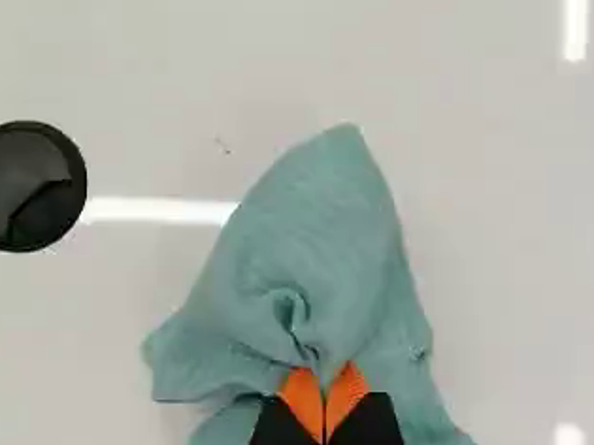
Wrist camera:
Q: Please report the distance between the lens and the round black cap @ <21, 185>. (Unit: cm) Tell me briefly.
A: Looks like 32.4 cm.
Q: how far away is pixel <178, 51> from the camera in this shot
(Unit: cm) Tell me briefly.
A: Close to 33.8 cm.
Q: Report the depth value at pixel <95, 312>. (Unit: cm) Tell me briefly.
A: Roughly 30.4 cm.
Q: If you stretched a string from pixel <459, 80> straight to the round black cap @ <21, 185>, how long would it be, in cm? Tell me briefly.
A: Roughly 30.5 cm in a straight line.
